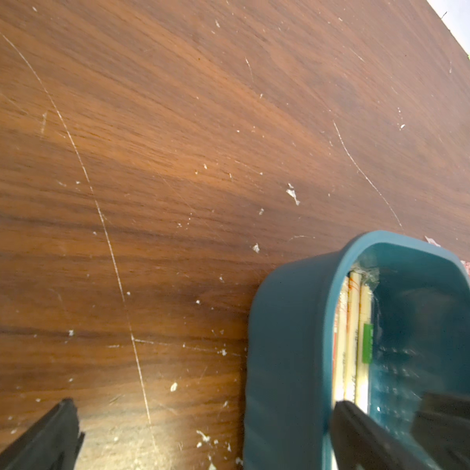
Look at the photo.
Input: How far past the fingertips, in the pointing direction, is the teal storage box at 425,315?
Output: 94 mm
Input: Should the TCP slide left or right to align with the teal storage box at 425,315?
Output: Right
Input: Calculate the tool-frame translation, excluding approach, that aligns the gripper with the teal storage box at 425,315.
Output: 167 mm right and 41 mm down
